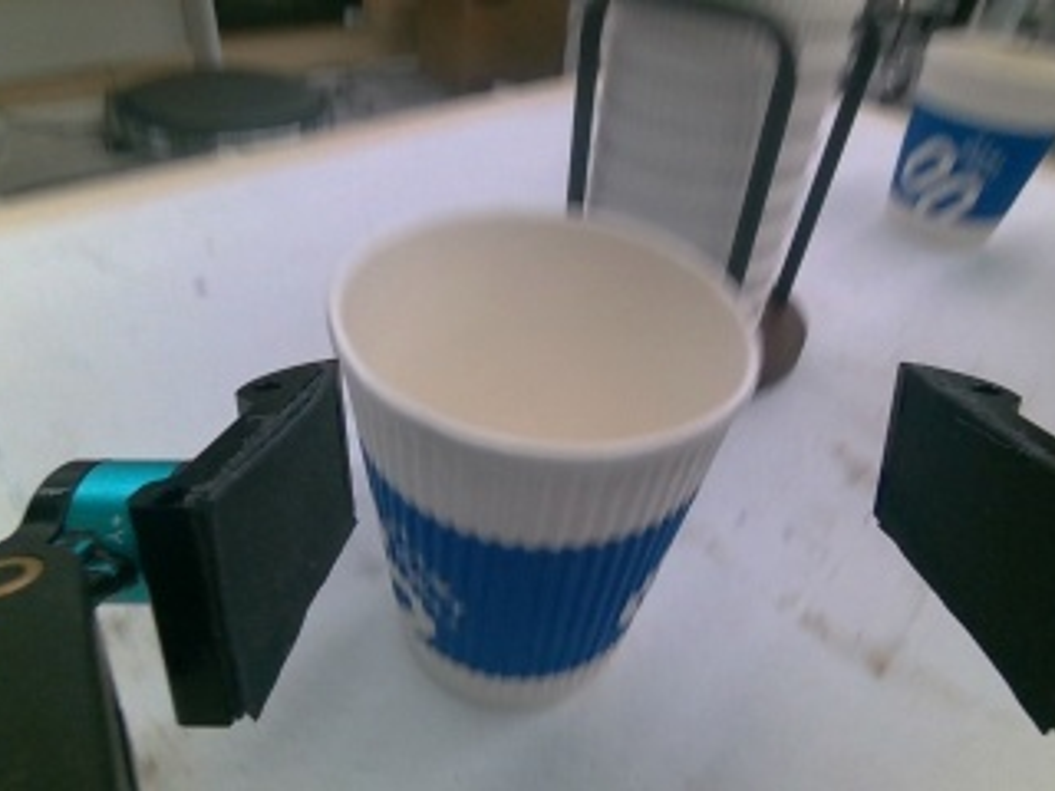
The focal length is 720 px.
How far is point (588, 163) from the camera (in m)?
0.25
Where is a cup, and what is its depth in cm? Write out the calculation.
Location: (542, 337)
Endpoints: (513, 217), (616, 639)
Size in the image = √((616 - 513)² + (639 - 217)²) = 434 px
Actual size ≈ 9.4 cm
Distance from the camera = focal length · actual size / size in the image = 720 · 9.4 / 434 = 15.6 cm
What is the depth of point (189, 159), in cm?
100.7
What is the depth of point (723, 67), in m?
0.21
